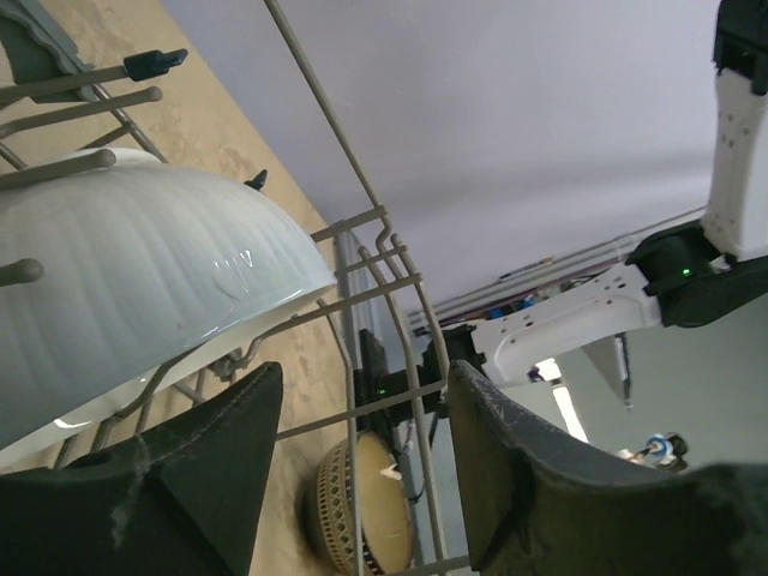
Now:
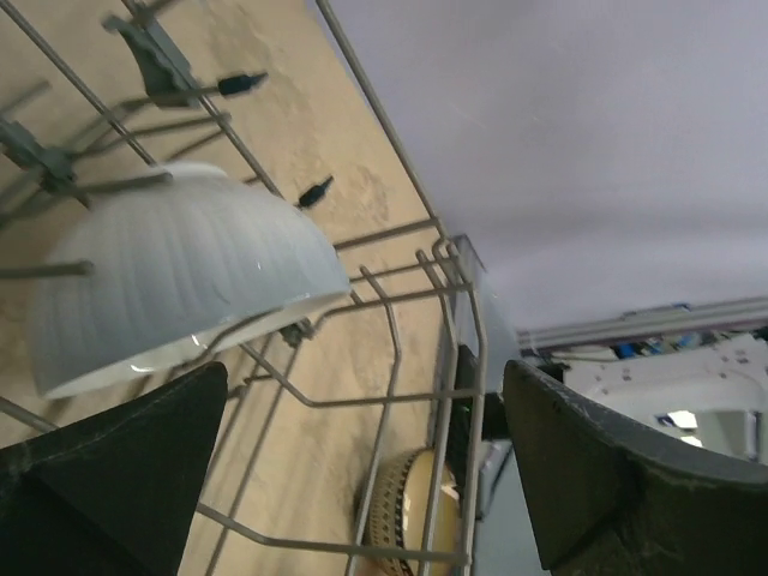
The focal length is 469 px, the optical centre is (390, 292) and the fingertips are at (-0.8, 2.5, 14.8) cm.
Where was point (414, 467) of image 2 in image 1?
[355, 453]
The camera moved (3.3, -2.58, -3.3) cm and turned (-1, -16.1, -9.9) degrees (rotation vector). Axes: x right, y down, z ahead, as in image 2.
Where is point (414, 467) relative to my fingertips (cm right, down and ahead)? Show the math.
Match in image 1: (355, 453)
Lens distortion: small
With the camera's turn undone = (355, 453) rotated by (1, 16.1, 9.9) degrees = (460, 449)
Disparity in x = 460 - 414 = 46 px
Pixels from centre = 460 - 390 = 70 px
Depth = (focal length * move right - pixels from centre * move ahead) / disparity = (469 * 3.3 - 70 * (-3.3)) / 46 = (1547.7 - (-231)) / 46 = 1778.7 / 46 = 38.7 cm
Right of the camera ≈ 2.0 cm
Down from the camera ≈ 14.6 cm
From the fingertips = (right, down, depth) - fingertips = (2.0, 14.6, 38.7) - (-0.8, 2.5, 14.8) = (2.8, 12.1, 23.9) cm
Between the fingers? no
